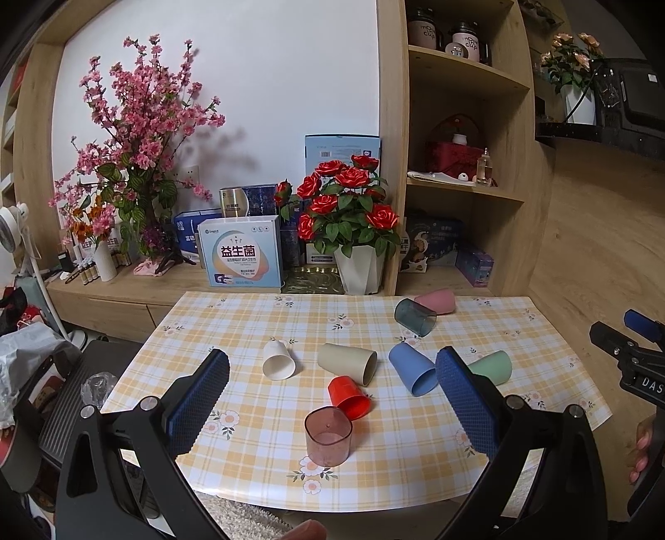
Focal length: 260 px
Prompt: Estimate the true distance between the yellow checked table @ (248,456) and the rose pot @ (357,271). [centimetres] A rough figure will do. Spell it out.
Response: fifty-seven centimetres

Prompt: Estimate the true distance between the surface at (253,219) and the white box @ (238,257). [centimetres] A rough figure will do. Spell it out.
Response: fourteen centimetres

Prompt: Estimate the true distance between the surface at (153,306) and the surface at (122,167). [centimetres] A rough figure will do. Spell it out.
Response: fifty-seven centimetres

Prompt: Estimate the true distance between the surface at (259,379) and the surface at (404,356). [centimetres] A rough figure will do. Spell it out.
Response: thirty centimetres

